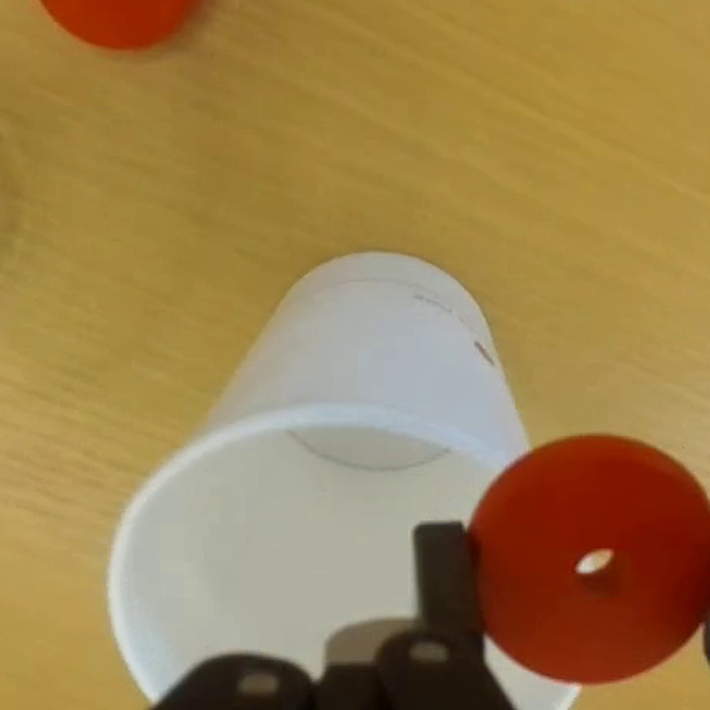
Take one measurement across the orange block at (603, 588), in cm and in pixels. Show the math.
Physical span: about 3.6 cm
Edges: (582, 435), (616, 681)
Span in pixels = sqrt((616 - 582)^2 + (681 - 435)^2) = 248 px
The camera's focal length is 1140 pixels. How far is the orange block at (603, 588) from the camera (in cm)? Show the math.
Depth = focal length * physical span / span in pixels = 1140 * 3.6 / 248 = 16.5 cm
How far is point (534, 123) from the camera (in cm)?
26.9
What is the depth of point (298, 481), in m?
0.306
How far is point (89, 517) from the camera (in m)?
0.334
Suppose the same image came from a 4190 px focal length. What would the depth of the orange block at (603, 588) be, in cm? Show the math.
Depth = focal length * physical span / span in pixels = 4190 * 3.6 / 248 = 60.8 cm
